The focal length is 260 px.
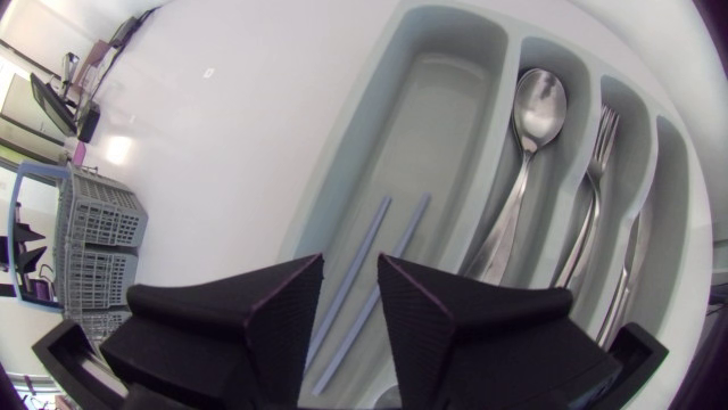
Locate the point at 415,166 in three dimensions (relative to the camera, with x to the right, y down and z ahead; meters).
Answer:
(0.044, -0.018, 0.180)

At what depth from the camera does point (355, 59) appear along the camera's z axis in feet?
0.721

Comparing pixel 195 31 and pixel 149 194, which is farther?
pixel 195 31

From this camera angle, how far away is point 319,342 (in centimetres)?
17.1

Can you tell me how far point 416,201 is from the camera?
0.575ft

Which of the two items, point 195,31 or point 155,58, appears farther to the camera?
point 155,58

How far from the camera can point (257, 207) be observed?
0.212m

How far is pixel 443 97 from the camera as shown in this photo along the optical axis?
0.609ft

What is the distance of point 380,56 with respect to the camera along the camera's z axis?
0.148m

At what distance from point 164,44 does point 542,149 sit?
0.673 m

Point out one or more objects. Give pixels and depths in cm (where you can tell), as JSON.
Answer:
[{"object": "spoon", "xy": [538, 103], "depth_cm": 14.3}, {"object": "fork", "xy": [600, 158]}, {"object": "drawer organizer", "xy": [443, 114], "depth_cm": 18.3}]

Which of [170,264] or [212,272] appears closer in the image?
[212,272]

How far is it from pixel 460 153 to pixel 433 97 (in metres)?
0.051

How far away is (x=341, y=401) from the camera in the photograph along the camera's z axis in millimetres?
153

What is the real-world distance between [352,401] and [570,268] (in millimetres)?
187

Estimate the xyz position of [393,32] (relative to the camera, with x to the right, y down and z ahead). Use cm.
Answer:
(2.6, -10.7, 14.9)

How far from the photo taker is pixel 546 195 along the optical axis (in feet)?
0.470

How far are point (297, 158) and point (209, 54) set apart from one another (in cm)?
25.8
